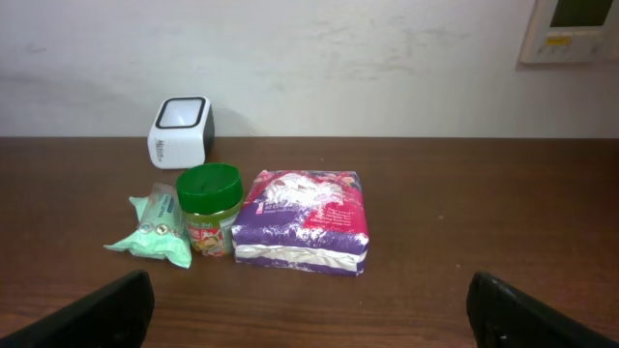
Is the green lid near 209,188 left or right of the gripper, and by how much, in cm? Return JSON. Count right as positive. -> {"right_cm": -9.7}
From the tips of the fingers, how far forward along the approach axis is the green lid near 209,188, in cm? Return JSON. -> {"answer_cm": 20.2}
